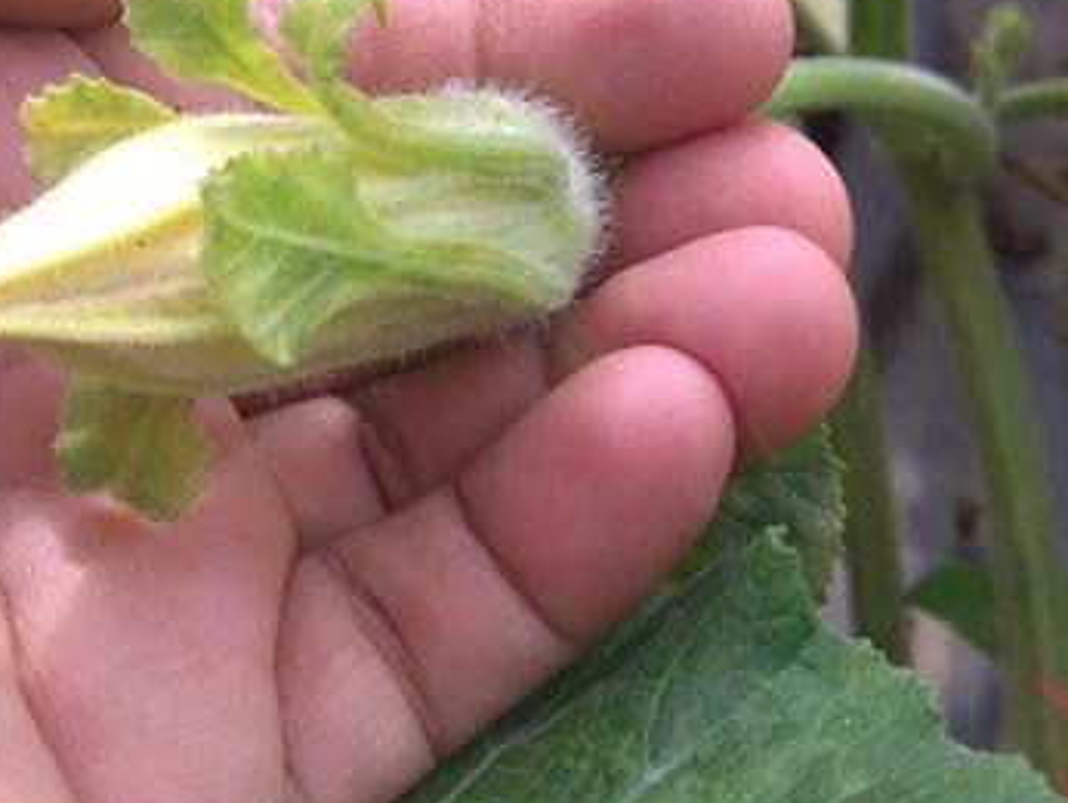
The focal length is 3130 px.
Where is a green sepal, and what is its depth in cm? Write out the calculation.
Position in the image: (331, 251)
Endpoints: (205, 230), (563, 298)
Apparent span = sqrt((563 - 205)**2 + (298 - 230)**2) = 364 px
Actual span ~ 3.0 cm
Distance = focal length * actual span / apparent span = 3130 * 3.0 / 364 = 25.8 cm
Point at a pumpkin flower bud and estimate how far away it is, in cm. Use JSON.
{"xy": [251, 223], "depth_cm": 25.7}
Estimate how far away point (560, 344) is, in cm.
29.7
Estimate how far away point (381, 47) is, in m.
0.307
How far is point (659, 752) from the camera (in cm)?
27.3
